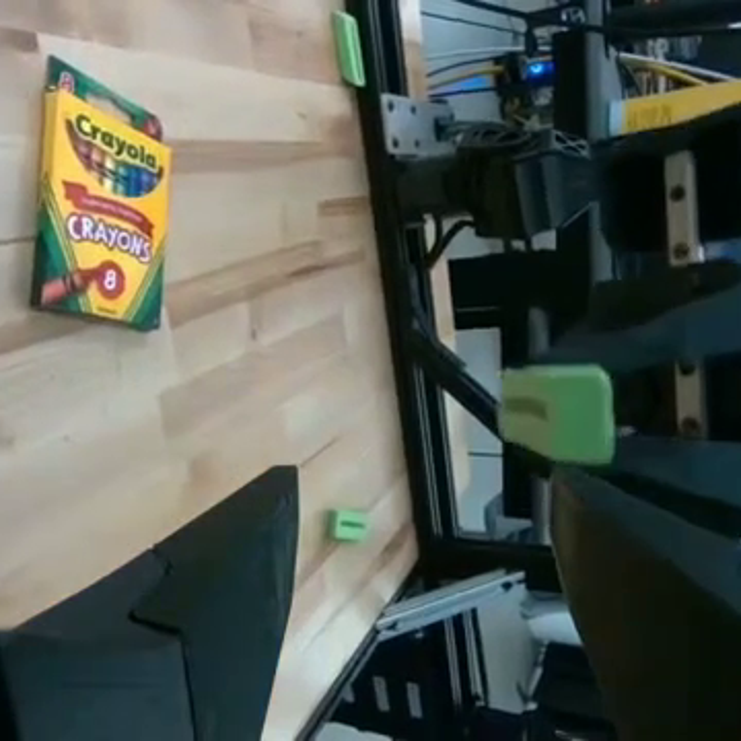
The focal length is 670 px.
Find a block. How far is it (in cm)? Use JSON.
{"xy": [560, 408], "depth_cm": 15.7}
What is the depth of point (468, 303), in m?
0.977
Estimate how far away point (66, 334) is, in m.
0.302
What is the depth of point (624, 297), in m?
0.228
